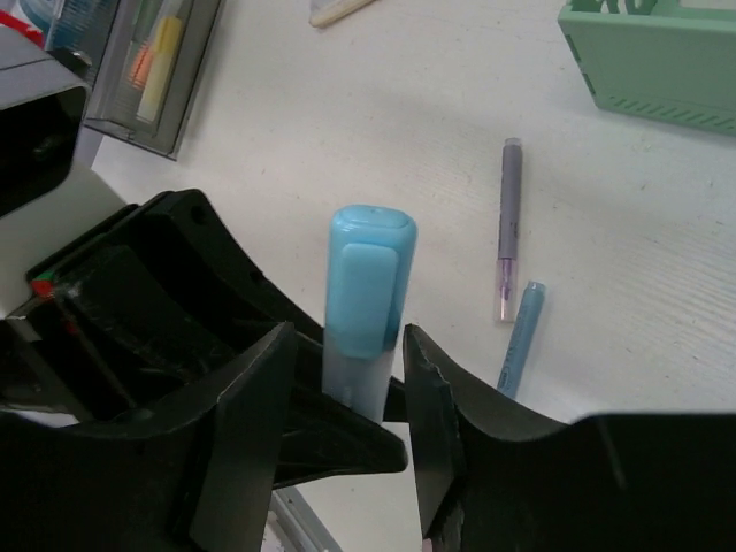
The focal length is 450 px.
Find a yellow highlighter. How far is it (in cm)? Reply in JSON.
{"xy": [165, 45], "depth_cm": 51.2}
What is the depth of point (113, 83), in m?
0.512
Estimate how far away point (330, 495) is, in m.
0.345
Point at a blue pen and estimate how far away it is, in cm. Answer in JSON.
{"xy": [372, 238], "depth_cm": 11.8}
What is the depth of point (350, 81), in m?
0.404
